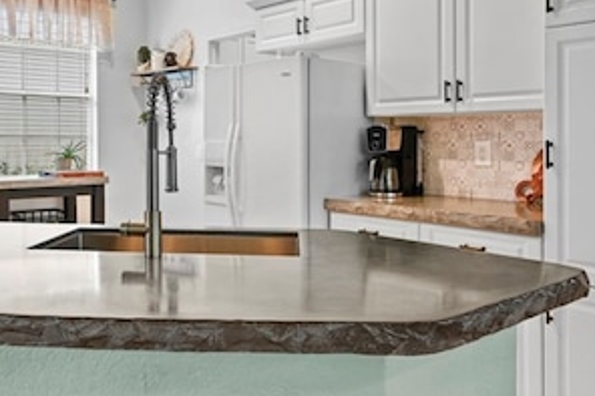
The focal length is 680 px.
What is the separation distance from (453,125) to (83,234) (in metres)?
2.43

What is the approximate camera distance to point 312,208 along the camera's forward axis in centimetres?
362

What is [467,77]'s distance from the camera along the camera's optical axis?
131 inches

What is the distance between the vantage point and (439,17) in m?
3.40

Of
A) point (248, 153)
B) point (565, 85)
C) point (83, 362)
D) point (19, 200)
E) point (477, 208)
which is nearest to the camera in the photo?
point (83, 362)

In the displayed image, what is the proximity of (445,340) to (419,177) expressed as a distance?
9.75 feet

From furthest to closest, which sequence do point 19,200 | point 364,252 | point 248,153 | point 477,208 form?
1. point 19,200
2. point 248,153
3. point 477,208
4. point 364,252

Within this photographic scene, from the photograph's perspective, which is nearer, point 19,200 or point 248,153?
point 248,153

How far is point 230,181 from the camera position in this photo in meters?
3.96

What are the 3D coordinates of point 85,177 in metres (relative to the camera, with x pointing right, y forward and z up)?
(-1.61, 5.03, 0.15)

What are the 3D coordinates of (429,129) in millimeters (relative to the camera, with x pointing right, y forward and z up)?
(715, 3903, 386)

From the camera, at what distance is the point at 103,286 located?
46.3 inches

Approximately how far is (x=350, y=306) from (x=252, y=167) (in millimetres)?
2833

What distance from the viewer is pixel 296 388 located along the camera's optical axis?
1310 mm

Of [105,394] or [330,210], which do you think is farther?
[330,210]

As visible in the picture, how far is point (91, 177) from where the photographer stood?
5.06 m

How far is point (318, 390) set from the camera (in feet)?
4.30

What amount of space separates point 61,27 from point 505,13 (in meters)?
3.43

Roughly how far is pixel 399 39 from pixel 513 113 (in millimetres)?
669

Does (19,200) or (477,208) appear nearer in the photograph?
(477,208)

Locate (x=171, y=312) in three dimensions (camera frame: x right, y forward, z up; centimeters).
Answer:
(-19, 102, -17)

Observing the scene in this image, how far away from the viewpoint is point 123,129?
5590mm

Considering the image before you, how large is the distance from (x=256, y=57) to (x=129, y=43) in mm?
1413
